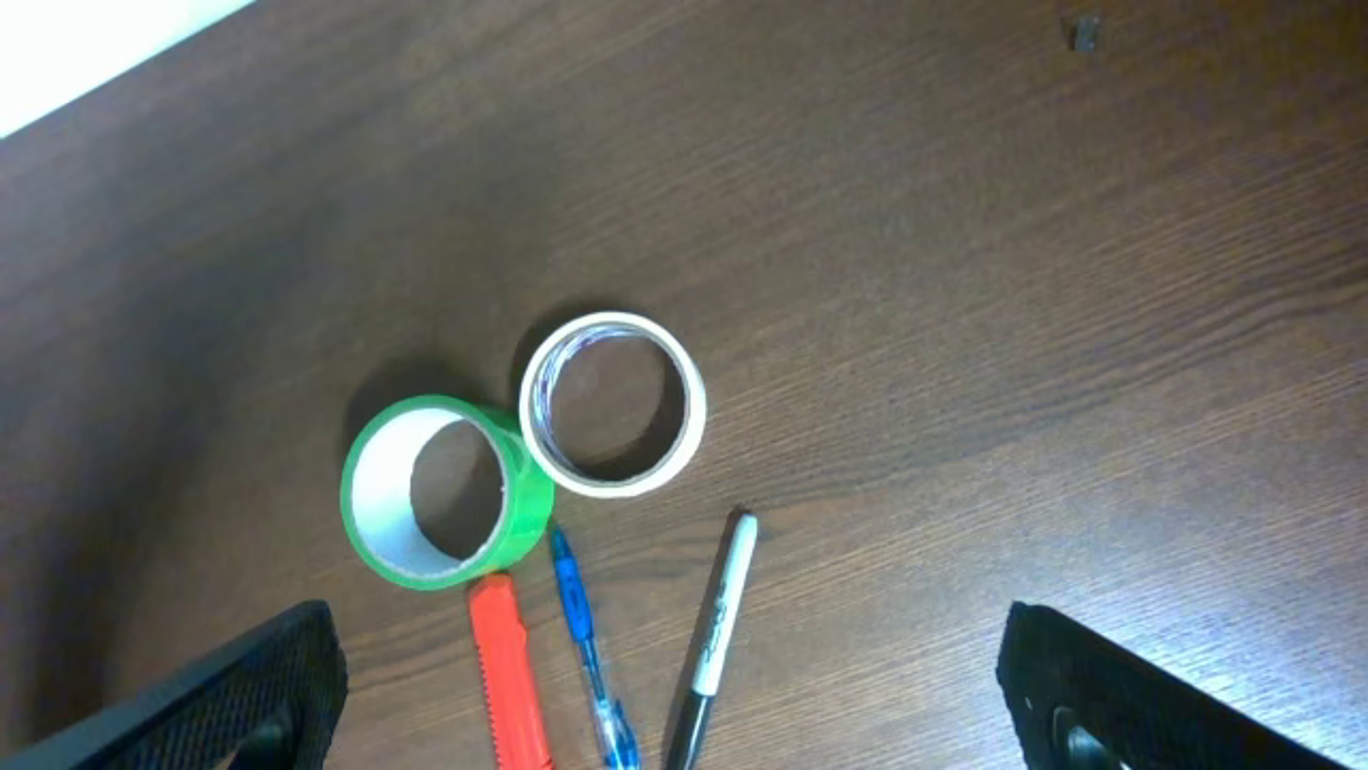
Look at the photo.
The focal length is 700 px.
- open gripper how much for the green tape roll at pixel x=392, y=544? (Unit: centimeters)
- I'd estimate 9.1 cm.
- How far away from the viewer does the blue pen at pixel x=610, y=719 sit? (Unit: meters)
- The blue pen at pixel x=610, y=719 sits about 0.337 m away.
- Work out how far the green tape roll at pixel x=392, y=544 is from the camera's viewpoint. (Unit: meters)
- The green tape roll at pixel x=392, y=544 sits about 0.339 m away.
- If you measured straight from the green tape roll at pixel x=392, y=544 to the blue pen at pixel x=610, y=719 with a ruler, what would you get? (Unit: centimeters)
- Roughly 13.7 cm.
